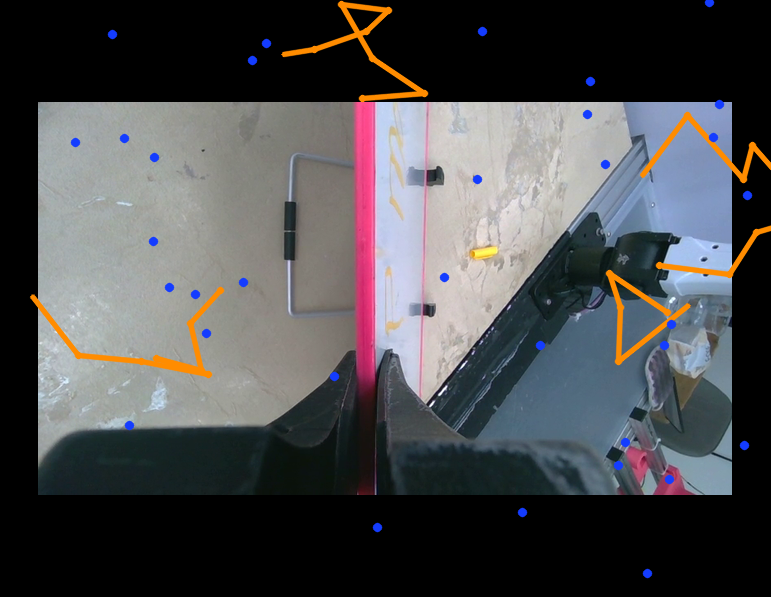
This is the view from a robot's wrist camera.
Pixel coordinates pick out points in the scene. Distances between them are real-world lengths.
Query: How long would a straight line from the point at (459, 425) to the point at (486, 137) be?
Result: 387 millimetres
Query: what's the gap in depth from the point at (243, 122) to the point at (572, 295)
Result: 287 millimetres
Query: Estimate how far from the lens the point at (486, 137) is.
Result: 445 millimetres
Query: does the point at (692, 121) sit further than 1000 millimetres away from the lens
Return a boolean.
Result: false
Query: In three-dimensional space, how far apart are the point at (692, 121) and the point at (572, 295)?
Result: 352 millimetres
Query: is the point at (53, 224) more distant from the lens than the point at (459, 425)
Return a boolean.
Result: false
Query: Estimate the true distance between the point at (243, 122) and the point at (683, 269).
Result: 507 millimetres
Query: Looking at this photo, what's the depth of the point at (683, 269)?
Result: 418 millimetres
